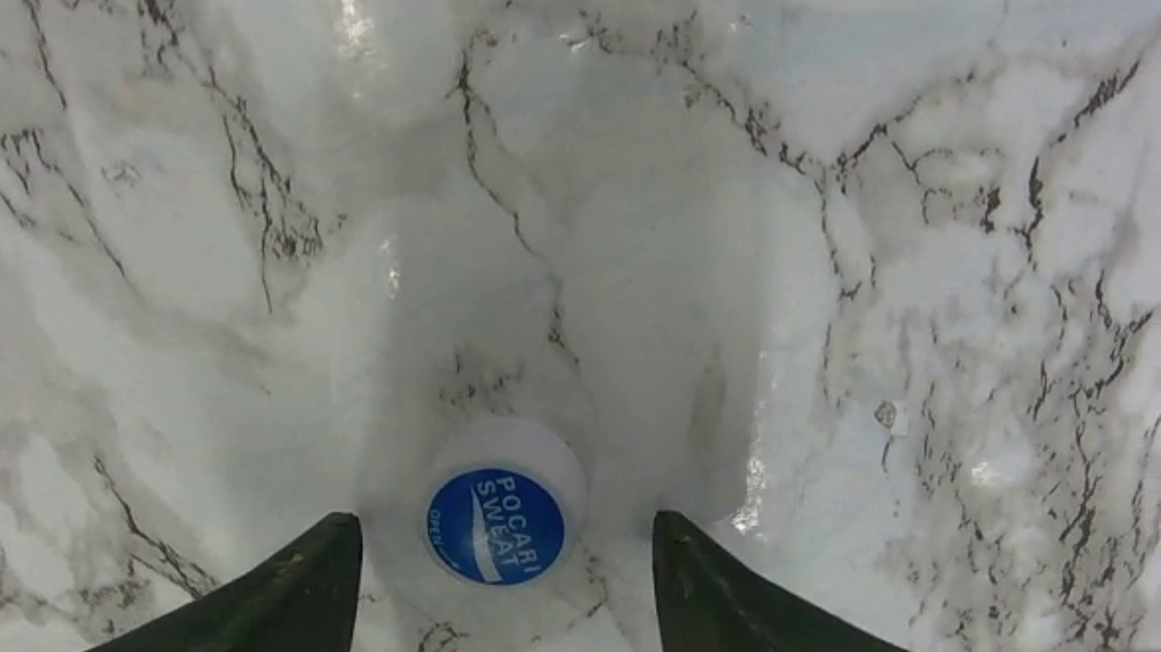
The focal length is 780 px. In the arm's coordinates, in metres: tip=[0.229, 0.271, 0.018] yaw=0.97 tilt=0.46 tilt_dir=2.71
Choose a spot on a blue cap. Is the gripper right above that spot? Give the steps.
Blue cap: at (493, 522)
Going straight down, the gripper lands at: (503, 531)
Offset right in the image ≈ -0.001 m
Offset up in the image ≈ 0.008 m
Image right, in the arm's axes = (cos(yaw), sin(yaw)) = (cos(0.97), sin(0.97)) = (0.565, 0.825)
Image up, in the arm's axes = (-sin(yaw), cos(yaw)) = (-0.825, 0.565)
Move = offset right × image right + offset up × image up = -0.001 × (0.565, 0.825) + 0.008 × (-0.825, 0.565) = (-0.007, 0.004) m
New position = tip + move = (0.229, 0.271) + (-0.007, 0.004) = (0.222, 0.275) m
Length of the move = √((-0.007)² + 0.004²) = 0.008 m
Lined up (within 0.02 m)? 0.008 < 0.02, so yes
